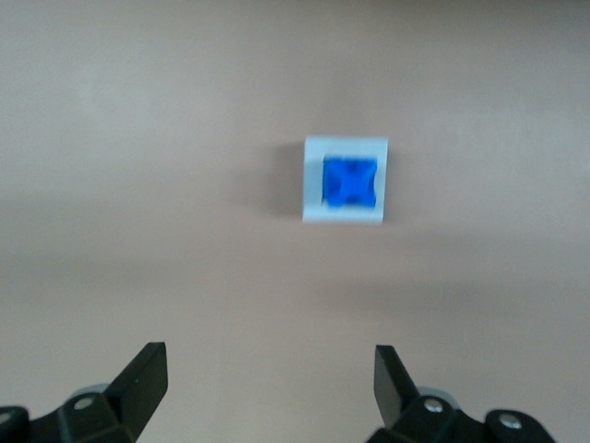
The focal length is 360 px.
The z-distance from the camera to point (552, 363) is 0.526 m.
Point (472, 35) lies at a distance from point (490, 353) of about 0.444 m.
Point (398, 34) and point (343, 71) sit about 0.083 m from each other.
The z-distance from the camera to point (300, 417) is 0.534 m.
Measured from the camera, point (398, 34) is 0.445 m away.
